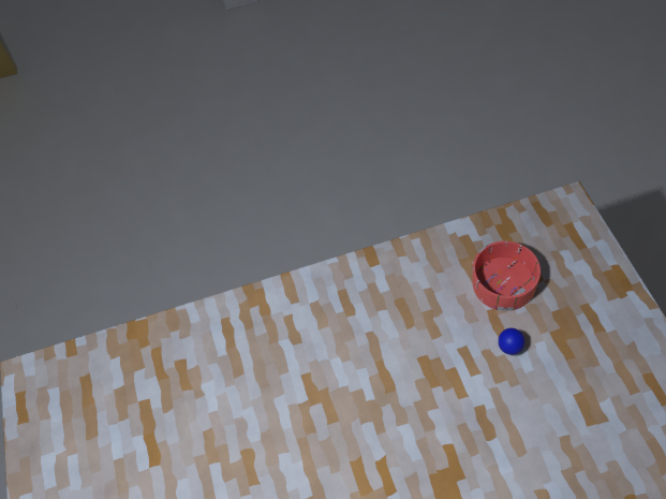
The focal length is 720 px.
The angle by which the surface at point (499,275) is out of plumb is 90 degrees.
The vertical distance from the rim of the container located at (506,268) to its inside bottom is 4.2 cm.
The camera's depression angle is 56 degrees.
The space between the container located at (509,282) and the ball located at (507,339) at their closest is 4.3 cm.
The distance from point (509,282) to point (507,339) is 13.0 cm.
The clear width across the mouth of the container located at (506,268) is 10.2 cm.
